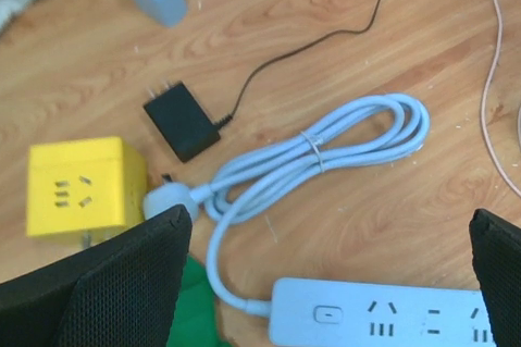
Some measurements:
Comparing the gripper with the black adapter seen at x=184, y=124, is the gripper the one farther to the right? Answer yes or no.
yes

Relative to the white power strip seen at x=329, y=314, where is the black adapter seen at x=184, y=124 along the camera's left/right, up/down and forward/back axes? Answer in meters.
left 0.105 meters, up 0.127 meters and forward 0.034 meters

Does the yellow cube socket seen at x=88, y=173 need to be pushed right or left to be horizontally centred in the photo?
right

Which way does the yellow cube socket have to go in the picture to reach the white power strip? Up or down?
down

